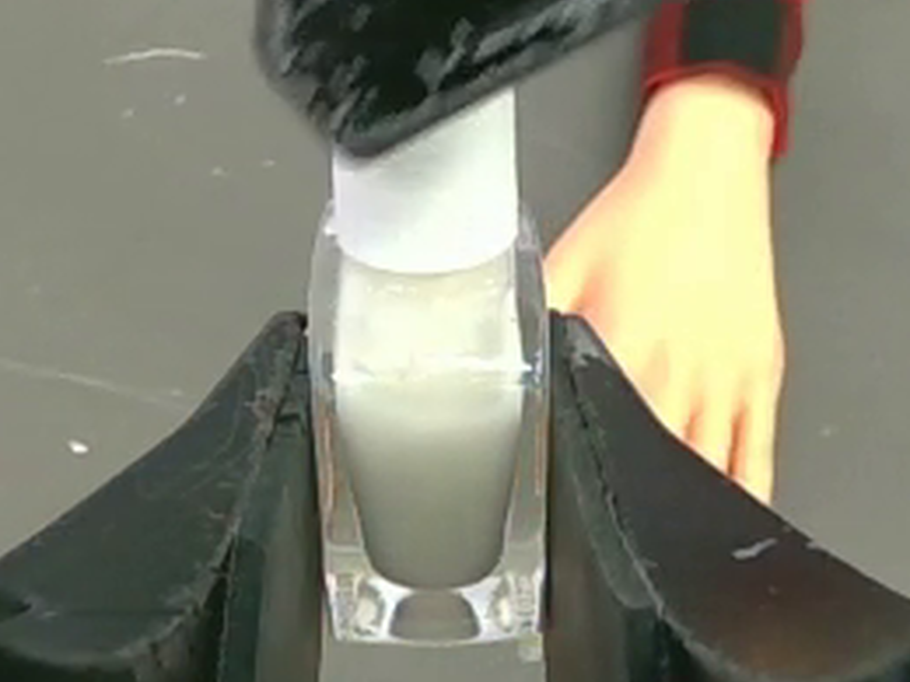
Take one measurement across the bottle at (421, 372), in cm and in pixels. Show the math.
True size ≈ 2.0 cm
Edge pixels: (313, 372), (547, 372)
Size in pixels = 547 - 313 = 234 px
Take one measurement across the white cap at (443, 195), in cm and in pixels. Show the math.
True size ≈ 1.6 cm
Edge pixels: (336, 236), (516, 168)
Size in pixels = sqrt((516 - 336)^2 + (236 - 168)^2) = 192 px
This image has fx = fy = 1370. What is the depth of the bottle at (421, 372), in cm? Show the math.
Depth = focal length * true size / size in pixels = 1370 * 2.0 / 234 = 11.7 cm
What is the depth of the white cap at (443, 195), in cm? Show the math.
Depth = focal length * true size / size in pixels = 1370 * 1.6 / 192 = 11.4 cm
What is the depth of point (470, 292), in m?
0.118
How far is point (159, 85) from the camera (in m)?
0.565
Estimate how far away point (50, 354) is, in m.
0.488
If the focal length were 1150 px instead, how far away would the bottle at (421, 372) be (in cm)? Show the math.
Depth = focal length * true size / size in pixels = 1150 * 2.0 / 234 = 9.8 cm
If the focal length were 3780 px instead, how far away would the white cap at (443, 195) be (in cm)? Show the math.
Depth = focal length * true size / size in pixels = 3780 * 1.6 / 192 = 31.5 cm
